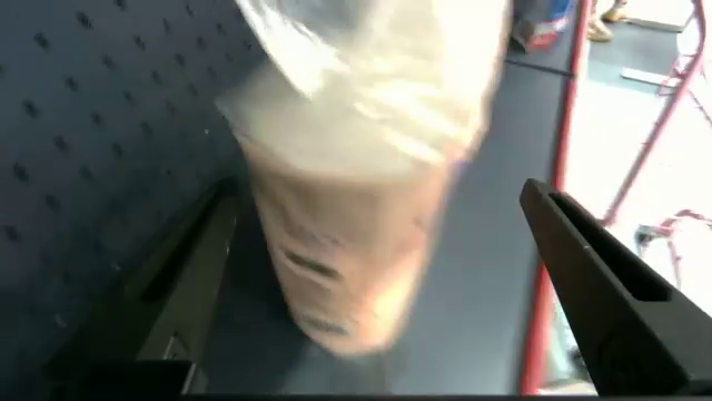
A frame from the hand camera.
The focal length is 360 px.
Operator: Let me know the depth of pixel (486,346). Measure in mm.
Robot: 239 mm
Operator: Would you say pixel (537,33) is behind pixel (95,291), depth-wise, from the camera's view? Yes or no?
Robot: yes
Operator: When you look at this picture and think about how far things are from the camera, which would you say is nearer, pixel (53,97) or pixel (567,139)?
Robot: pixel (53,97)
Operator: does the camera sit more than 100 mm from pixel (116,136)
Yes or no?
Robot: yes
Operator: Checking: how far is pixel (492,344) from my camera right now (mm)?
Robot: 240 mm
